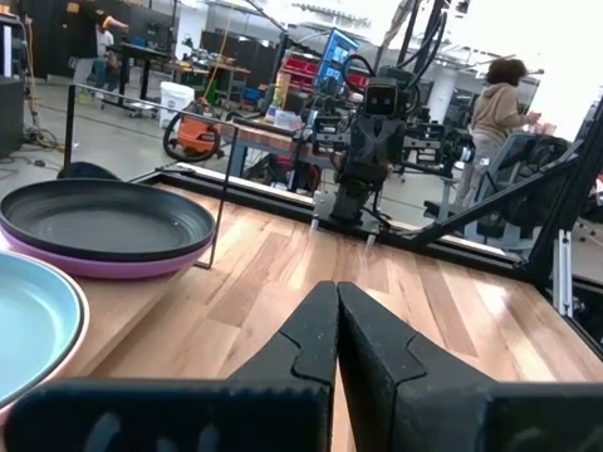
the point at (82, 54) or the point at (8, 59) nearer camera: the point at (8, 59)
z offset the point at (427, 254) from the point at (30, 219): 368 millimeters
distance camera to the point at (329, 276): 580 millimeters
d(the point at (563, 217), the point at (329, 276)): 446 millimeters
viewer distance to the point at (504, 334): 539 millimeters
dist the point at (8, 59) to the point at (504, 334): 4546 millimeters
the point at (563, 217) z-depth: 706 millimeters
